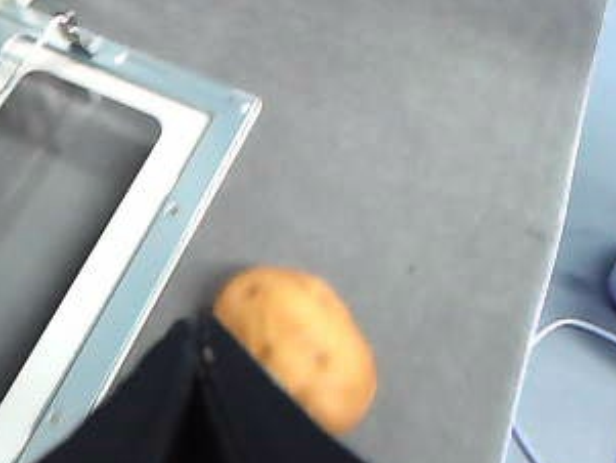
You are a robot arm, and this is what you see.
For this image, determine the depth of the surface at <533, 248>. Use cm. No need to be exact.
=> approx. 55 centimeters
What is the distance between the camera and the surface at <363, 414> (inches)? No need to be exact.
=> approx. 19 inches
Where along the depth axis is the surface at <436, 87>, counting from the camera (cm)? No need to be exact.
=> approx. 59 centimeters
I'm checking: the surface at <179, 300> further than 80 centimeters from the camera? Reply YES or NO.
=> NO
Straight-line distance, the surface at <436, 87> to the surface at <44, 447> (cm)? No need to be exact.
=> approx. 32 centimeters
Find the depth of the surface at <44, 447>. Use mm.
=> approx. 415 millimeters
